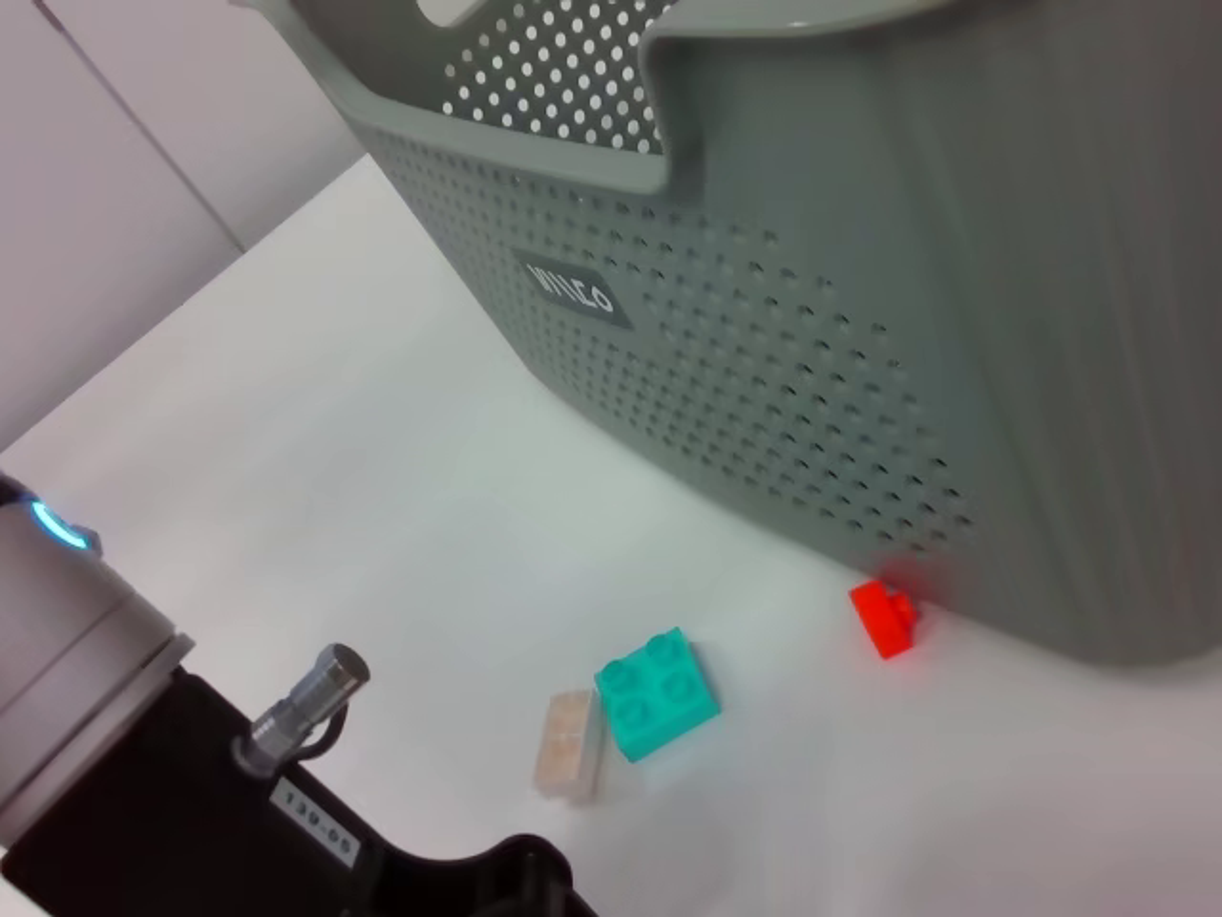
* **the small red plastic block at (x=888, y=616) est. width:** 14 mm
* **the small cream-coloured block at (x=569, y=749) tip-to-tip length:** 34 mm
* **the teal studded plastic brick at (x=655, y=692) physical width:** 32 mm
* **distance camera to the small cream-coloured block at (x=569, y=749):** 351 mm
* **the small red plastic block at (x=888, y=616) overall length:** 21 mm
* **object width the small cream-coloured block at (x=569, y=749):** 18 mm
